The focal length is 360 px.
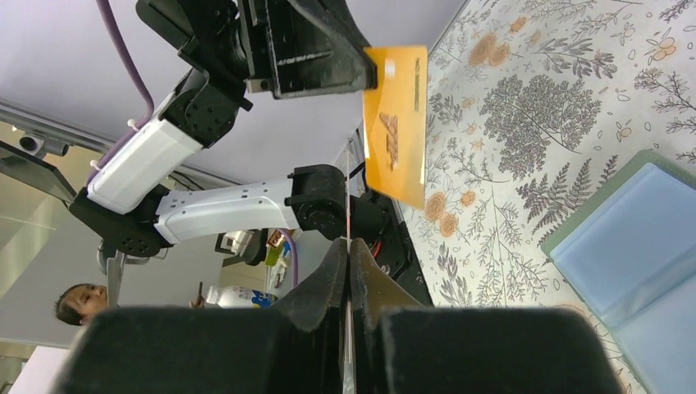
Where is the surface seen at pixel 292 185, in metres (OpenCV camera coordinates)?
(-0.078, -0.020, 0.473)

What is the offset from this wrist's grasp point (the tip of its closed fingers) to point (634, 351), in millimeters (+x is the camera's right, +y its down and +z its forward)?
(168, 70, 57)

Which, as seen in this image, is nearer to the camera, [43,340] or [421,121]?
[421,121]

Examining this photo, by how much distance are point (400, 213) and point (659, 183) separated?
318mm

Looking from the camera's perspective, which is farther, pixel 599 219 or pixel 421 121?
pixel 599 219

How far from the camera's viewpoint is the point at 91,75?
64.1 centimetres

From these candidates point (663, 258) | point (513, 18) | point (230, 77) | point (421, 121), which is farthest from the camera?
point (513, 18)

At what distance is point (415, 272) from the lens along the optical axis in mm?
441

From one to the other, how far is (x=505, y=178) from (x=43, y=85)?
0.80m

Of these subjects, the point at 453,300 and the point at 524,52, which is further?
the point at 524,52

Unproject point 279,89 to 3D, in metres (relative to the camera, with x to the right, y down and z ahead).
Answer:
(-0.050, -0.077, 0.245)

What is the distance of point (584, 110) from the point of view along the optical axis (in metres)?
0.31

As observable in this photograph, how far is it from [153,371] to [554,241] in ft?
1.04

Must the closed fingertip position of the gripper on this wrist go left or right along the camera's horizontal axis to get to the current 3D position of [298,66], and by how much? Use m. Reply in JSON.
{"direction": "left", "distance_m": 0.036}

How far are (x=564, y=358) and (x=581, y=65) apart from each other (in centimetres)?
38.0

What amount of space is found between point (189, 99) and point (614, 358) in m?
0.40

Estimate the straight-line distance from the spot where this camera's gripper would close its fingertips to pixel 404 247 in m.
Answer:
0.33

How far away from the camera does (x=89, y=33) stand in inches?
23.39

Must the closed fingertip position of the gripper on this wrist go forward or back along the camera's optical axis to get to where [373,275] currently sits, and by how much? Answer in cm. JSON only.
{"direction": "back", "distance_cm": 5.0}

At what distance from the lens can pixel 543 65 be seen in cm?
36.6

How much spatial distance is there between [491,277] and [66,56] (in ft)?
2.51

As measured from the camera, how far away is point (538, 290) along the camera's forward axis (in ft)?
0.95

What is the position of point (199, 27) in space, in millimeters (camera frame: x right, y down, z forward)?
(-124, -143, 289)

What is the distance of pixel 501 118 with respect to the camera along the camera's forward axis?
0.40 m

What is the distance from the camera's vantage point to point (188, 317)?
34mm

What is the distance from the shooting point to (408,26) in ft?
2.14

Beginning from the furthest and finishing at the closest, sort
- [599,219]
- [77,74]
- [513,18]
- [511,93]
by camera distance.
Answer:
[77,74] → [513,18] → [511,93] → [599,219]
